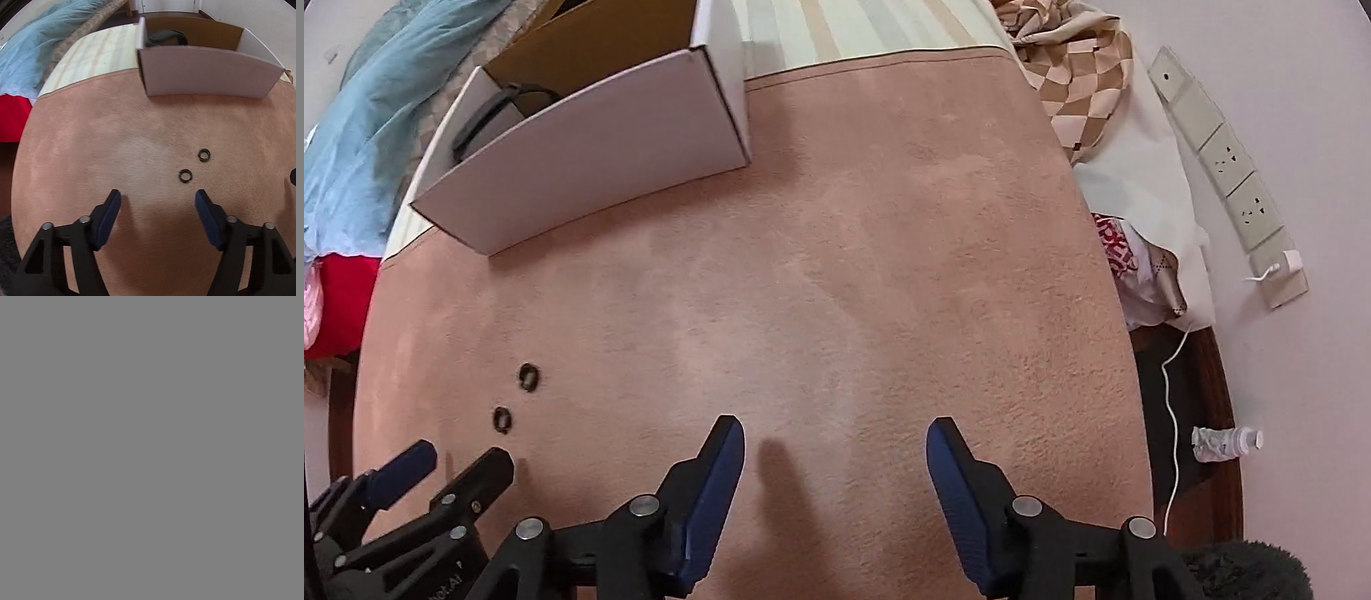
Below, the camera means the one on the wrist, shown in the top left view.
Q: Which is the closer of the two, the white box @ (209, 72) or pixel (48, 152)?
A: The white box @ (209, 72)
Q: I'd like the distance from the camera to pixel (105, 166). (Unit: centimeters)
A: 14.4 centimeters
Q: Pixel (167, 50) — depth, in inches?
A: 4.0 inches
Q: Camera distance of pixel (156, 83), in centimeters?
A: 14.8 centimeters
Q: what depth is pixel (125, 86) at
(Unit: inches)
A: 7.2 inches
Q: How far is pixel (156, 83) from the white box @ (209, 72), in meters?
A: 0.062 meters
